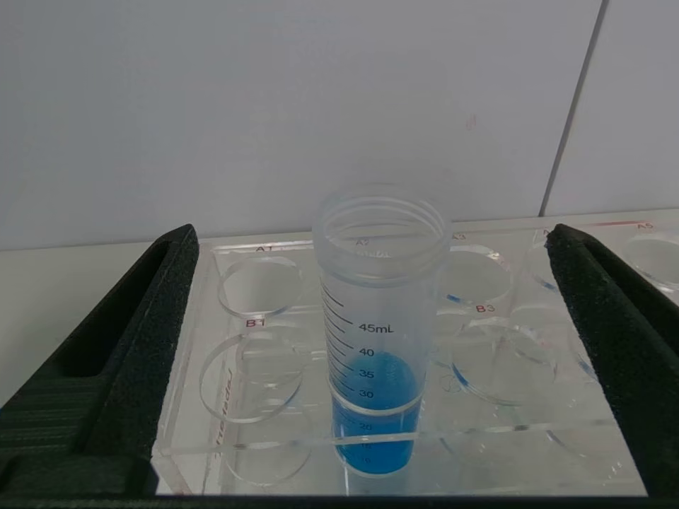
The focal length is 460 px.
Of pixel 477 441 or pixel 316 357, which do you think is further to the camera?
pixel 316 357

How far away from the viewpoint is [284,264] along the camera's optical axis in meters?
0.275

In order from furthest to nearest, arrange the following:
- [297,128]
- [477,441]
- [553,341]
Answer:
[297,128]
[553,341]
[477,441]

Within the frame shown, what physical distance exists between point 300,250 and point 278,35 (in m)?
0.122

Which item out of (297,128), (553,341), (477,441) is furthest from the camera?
(297,128)

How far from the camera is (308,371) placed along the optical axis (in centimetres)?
22.3

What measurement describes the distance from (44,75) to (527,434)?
0.948ft

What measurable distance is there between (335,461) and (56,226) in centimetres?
23.8

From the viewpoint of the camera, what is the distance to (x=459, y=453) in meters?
0.189

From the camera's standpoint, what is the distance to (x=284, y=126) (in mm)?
255

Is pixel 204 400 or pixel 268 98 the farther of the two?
pixel 268 98

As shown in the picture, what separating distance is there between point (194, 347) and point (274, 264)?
6.8 centimetres

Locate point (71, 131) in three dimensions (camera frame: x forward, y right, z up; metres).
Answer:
(0.253, -0.151, 0.069)

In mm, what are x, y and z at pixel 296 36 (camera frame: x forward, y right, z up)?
(224, -22, 108)

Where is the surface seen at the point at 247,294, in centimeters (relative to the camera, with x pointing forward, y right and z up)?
(25.9, -5.2, -2.3)

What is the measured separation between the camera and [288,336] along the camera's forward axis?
239 millimetres

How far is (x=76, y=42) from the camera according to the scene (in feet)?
0.728

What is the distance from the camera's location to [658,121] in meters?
0.267

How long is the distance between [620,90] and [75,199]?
32.9 cm

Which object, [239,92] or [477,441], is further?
[239,92]

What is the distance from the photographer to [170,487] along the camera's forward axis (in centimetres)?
19.1

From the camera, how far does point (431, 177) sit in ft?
0.922

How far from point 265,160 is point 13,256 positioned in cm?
18.9
